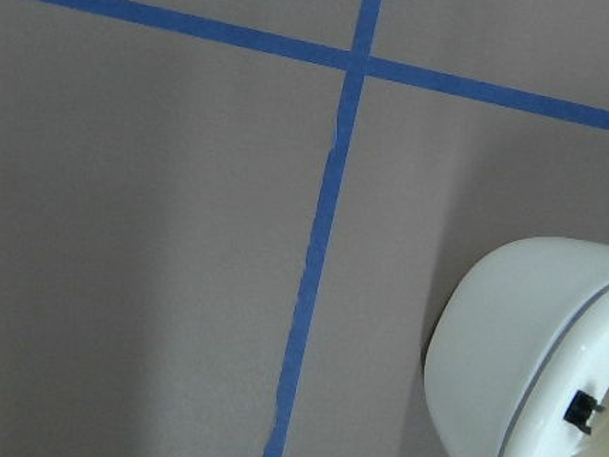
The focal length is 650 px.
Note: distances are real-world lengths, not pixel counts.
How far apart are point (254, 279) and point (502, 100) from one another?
0.530ft

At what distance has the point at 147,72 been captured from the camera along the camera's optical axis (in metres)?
0.325

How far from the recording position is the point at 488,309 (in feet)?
0.957

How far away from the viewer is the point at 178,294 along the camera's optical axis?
34.1 cm

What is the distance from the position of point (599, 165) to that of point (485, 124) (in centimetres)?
6.8

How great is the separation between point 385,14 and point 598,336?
193 millimetres

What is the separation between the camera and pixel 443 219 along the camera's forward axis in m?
0.347

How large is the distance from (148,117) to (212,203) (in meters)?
0.054

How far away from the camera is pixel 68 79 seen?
32.3 centimetres

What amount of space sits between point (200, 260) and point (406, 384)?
0.129 m

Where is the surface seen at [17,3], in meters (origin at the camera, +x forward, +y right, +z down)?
(0.316, -0.142, -0.111)

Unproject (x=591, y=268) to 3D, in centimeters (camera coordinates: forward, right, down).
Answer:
(25.1, 11.0, 1.5)

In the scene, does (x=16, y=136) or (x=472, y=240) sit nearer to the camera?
(x=16, y=136)

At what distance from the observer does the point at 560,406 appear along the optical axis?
8.79 inches

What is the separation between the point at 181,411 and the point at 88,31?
0.658ft

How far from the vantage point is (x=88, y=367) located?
1.121ft

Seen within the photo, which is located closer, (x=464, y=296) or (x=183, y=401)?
(x=464, y=296)

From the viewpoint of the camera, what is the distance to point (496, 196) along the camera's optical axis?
0.348m

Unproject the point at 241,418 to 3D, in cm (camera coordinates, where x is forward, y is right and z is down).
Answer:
(35.2, -3.3, 10.0)

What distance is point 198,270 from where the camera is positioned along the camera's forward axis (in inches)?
13.39
